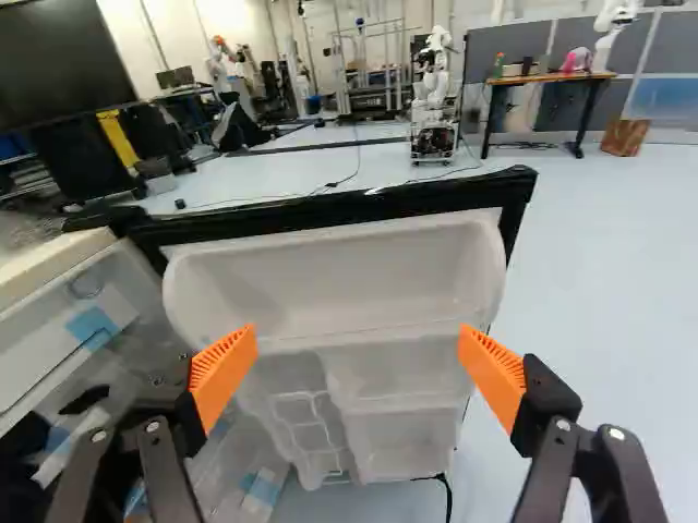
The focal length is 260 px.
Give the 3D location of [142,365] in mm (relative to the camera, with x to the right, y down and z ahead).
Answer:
(-486, 207, 574)

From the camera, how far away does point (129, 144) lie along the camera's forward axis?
3503 mm

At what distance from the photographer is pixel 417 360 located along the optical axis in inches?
15.21

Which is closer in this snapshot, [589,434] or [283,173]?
[589,434]

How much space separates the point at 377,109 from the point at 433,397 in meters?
6.303

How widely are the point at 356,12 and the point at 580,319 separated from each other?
790.7 cm

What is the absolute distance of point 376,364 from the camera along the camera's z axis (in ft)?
1.281

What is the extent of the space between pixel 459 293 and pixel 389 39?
23.932ft

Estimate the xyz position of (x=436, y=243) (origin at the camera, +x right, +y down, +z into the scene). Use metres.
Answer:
(0.088, -0.034, 0.298)

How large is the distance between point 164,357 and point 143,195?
375.5 cm

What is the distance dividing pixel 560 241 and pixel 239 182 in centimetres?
336.7

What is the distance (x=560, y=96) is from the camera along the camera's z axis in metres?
2.790

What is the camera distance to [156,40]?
5.120 meters

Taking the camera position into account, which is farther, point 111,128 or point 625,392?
point 111,128

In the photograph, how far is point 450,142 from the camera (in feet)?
9.207

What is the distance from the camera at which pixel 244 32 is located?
675.7 centimetres

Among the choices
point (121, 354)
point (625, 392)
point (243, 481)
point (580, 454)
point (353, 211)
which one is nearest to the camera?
point (580, 454)

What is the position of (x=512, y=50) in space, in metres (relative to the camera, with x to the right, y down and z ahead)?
(1.579, -2.311, 2.635)

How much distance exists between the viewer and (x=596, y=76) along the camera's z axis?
225.4 centimetres

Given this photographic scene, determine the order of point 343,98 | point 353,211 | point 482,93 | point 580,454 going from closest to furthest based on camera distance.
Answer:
point 580,454, point 353,211, point 482,93, point 343,98

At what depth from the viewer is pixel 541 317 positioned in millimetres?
1133

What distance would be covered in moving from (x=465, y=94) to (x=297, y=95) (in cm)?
618.0

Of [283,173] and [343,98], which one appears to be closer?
[283,173]
